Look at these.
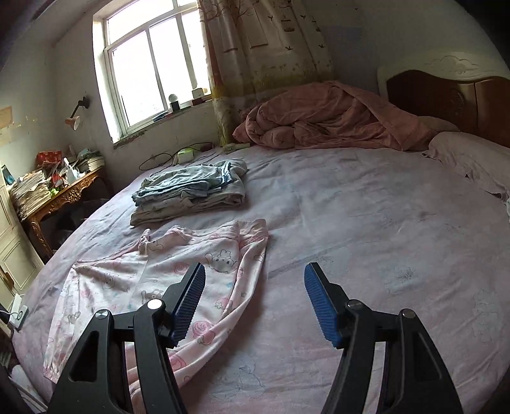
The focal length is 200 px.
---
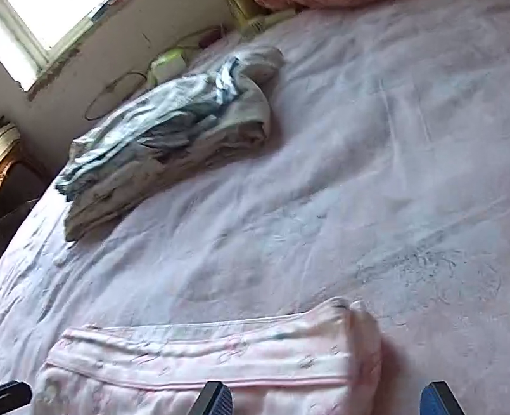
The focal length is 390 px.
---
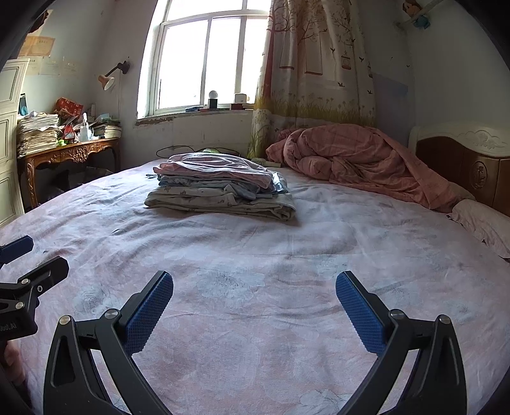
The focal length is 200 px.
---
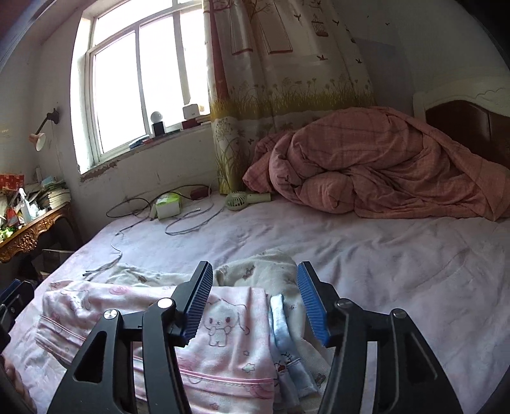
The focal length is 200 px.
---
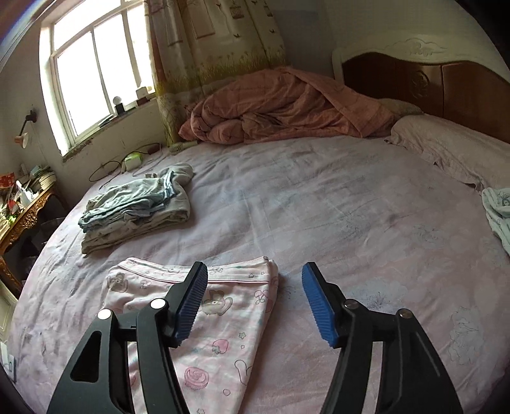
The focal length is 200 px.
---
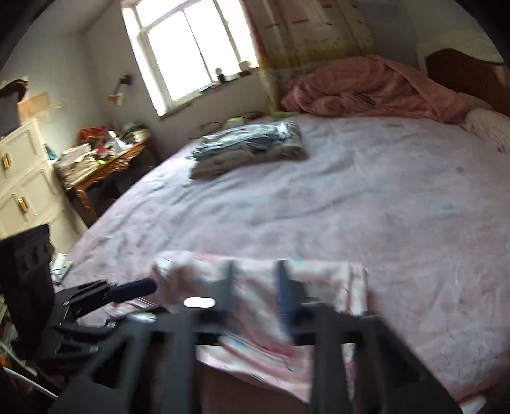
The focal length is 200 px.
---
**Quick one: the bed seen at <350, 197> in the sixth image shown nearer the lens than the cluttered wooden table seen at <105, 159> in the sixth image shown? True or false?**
True

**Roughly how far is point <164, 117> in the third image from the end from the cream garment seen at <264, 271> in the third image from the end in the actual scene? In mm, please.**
1055 mm

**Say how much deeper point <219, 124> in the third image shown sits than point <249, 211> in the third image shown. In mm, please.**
783 mm

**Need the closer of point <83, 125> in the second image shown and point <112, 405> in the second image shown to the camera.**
Point <112, 405> in the second image shown

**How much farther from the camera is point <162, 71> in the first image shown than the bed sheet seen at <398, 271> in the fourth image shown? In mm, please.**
879 mm

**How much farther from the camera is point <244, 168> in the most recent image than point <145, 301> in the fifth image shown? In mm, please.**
288 mm

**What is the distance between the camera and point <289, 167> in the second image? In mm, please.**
355 mm

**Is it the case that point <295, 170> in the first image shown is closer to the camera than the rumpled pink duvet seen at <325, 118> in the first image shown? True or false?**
True

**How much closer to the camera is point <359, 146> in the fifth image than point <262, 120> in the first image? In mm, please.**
348 mm

